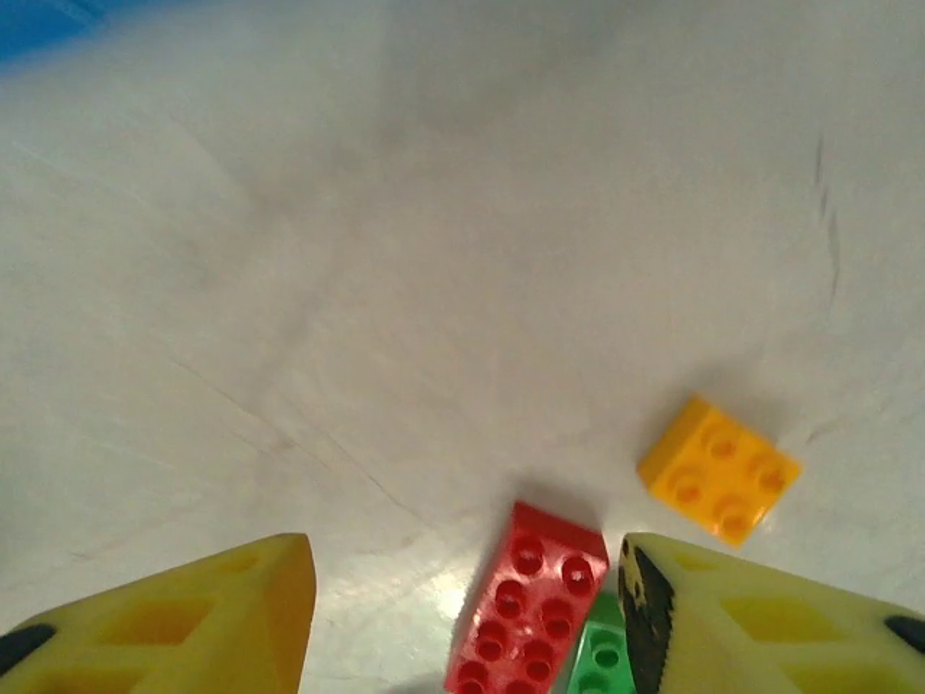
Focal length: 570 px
> In top-left-origin pixel coordinates, would checking whether the y of the green brick at x=600, y=665 exceeds the y of the orange brick at x=719, y=470 return true?
Yes
> Someone named the side of the orange brick at x=719, y=470 that the red brick at x=528, y=607 is on and got it right. Which side did they name, left or right?
Left
> Asked to hand over the right-hand one of the two as seen in the picture, which would you give, the red brick at x=528, y=607 or the orange brick at x=719, y=470?
The orange brick
> In the camera view, is neither 'the gripper is left of the green brick at x=600, y=665' nor 'the green brick at x=600, y=665 is right of the gripper' false?
Yes
> Starting a slow upward pan at the bottom of the picture, which would a viewer see before the other: the orange brick at x=719, y=470 or the green brick at x=600, y=665?
The green brick
> If the right side of the image is trimmed away right up to the gripper, is the green brick at x=600, y=665 removed?
Yes
